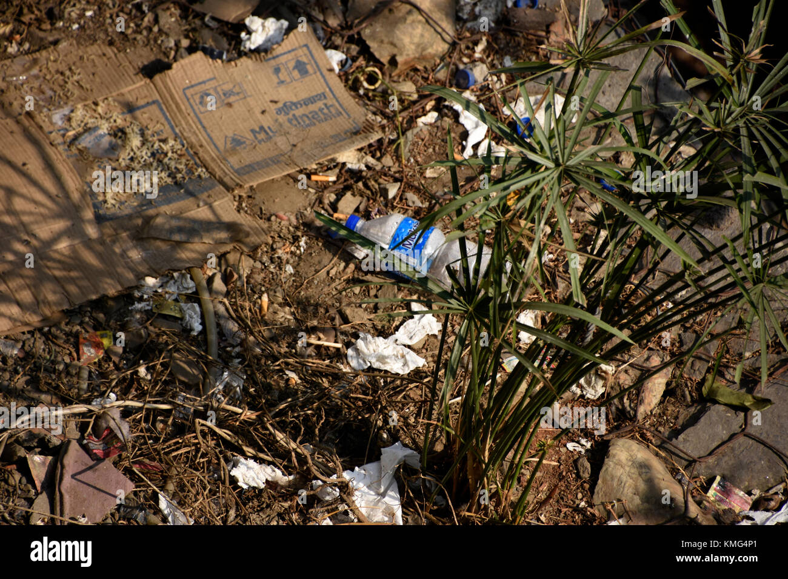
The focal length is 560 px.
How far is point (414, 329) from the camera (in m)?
2.58
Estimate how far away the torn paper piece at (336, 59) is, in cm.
328.1
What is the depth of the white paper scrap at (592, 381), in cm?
249.0
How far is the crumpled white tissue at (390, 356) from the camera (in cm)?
249.8
